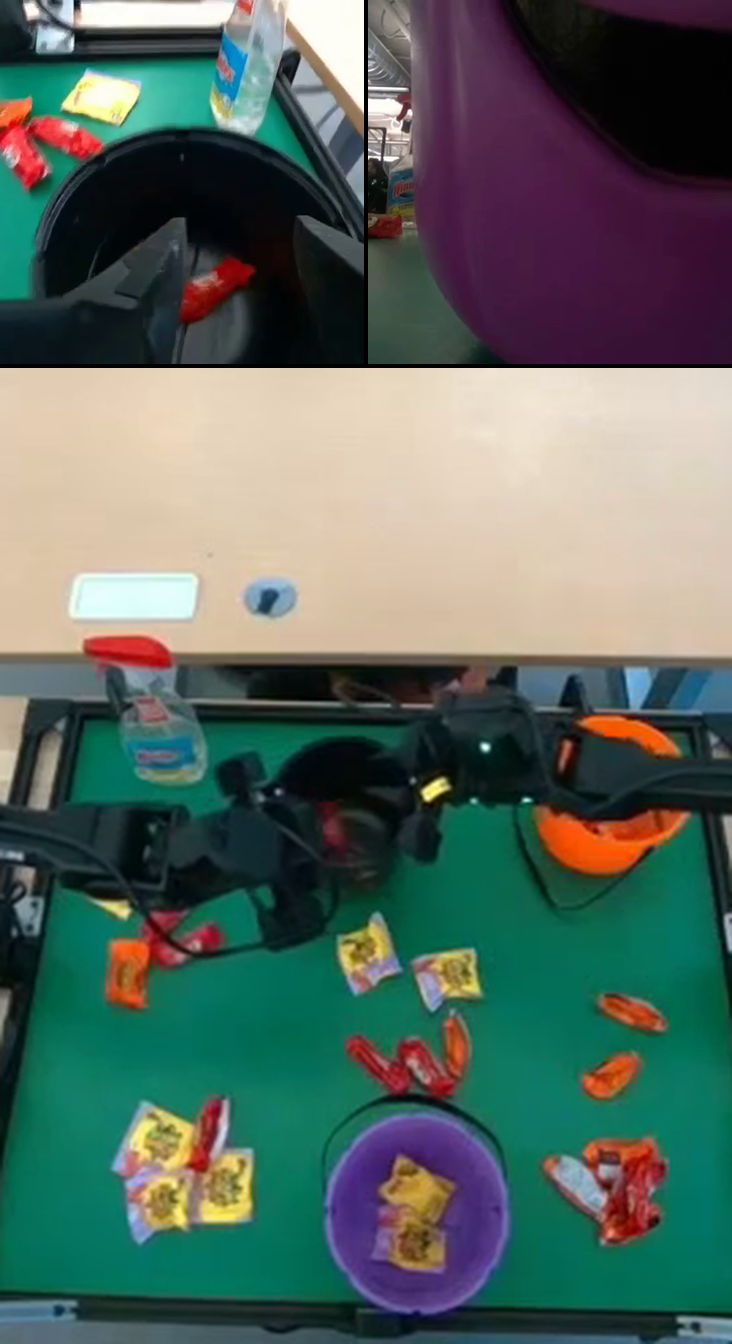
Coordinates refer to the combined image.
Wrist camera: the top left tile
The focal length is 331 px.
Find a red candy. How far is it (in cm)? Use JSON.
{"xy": [216, 286], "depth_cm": 28.4}
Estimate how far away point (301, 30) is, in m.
0.571
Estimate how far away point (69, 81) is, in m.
0.448
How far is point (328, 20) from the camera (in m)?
0.609
